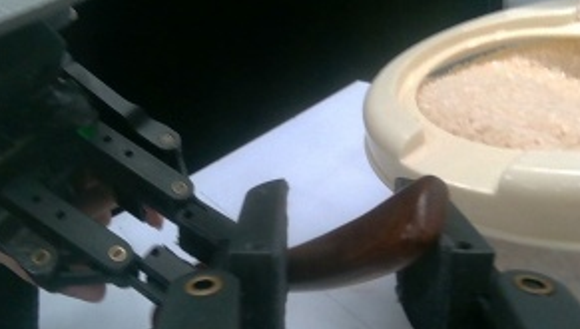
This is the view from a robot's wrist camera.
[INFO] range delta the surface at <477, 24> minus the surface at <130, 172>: 10 cm.
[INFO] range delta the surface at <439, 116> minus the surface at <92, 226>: 5 cm.
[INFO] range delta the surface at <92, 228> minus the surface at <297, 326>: -16 cm.
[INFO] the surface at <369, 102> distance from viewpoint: 21 cm.
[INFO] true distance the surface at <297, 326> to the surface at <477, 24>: 23 cm.
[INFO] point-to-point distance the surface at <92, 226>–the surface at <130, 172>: 3 cm.
